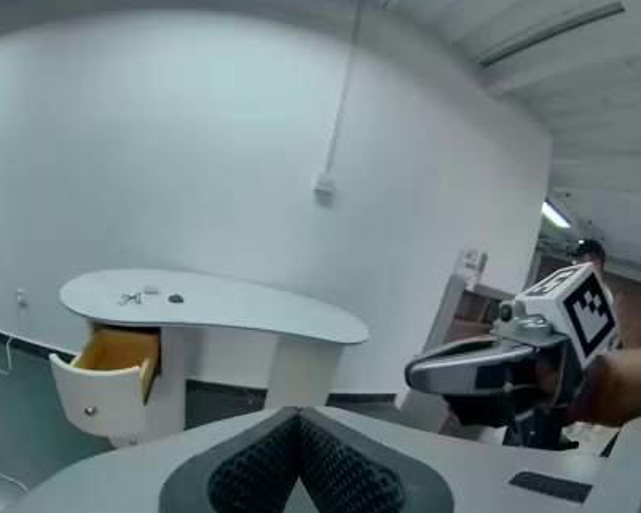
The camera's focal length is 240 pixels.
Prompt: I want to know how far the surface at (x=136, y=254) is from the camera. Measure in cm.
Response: Approx. 104.2 centimetres.

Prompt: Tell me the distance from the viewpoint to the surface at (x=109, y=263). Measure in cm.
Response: Approx. 100.1 centimetres.

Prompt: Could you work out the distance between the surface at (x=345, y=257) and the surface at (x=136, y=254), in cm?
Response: Approx. 112.6 centimetres.

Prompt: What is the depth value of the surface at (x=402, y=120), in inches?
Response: Approx. 52.1 inches.

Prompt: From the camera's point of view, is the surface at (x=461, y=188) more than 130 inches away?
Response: No.

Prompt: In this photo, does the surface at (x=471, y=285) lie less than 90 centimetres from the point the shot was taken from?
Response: No.

